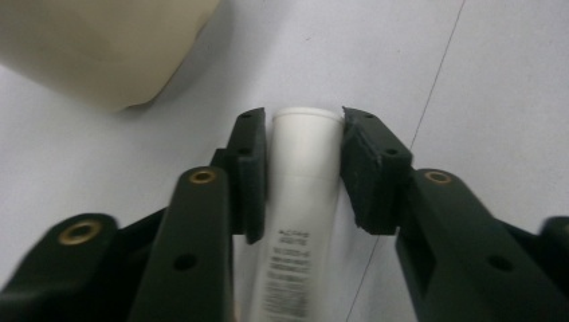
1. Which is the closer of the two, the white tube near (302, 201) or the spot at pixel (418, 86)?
white tube near (302, 201)
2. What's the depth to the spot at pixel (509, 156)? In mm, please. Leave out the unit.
108
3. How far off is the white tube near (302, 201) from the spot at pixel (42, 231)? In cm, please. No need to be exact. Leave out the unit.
10
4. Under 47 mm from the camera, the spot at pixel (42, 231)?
No.
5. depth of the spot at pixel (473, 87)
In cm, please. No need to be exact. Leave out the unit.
11
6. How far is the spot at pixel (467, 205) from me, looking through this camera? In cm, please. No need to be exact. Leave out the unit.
6
